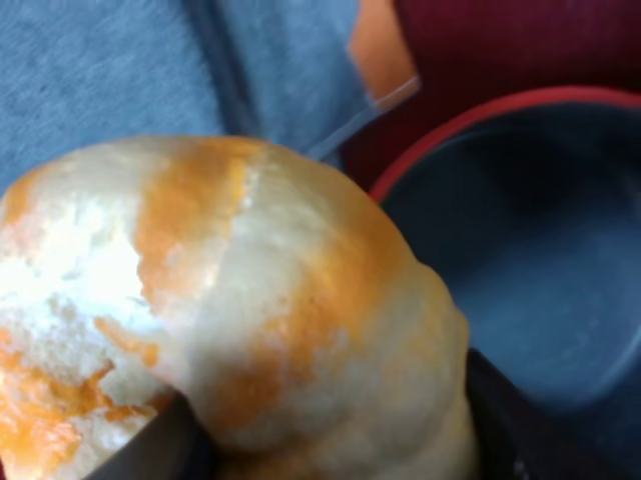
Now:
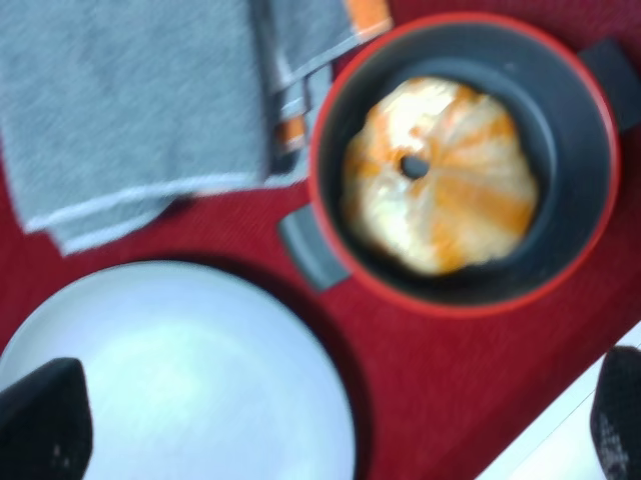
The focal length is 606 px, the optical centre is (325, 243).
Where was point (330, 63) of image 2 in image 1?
[337, 150]
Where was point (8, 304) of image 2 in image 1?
out of view
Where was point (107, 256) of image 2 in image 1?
hidden
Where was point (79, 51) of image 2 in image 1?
out of view
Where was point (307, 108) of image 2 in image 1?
hidden
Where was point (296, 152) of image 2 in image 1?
hidden
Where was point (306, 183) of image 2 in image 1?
hidden
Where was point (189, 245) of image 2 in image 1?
hidden
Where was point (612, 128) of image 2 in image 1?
out of view
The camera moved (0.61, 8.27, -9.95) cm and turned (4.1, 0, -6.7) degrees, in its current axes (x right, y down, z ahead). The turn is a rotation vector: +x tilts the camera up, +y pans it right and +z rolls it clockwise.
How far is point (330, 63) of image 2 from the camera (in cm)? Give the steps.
Match in image 1: (337, 150)
Lens distortion: small
Without the rotation = (337, 150) rotated by (-4.1, 0, 6.7) degrees = (345, 196)
Shift in y = 196 - 63 = 133 px
Pixels from centre = 196 - 243 = -47 px
Depth = (focal length * move down - pixels from centre * move ahead) / shift = (606 * 8.27 - (-47) * (-9.95)) / 133 = (5011.62 - 467.65) / 133 = 4543.97 / 133 = 34.2 cm
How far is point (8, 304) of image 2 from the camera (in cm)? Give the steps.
Match in image 1: out of view, so can't triangulate
Estimated depth: about 37.9 cm
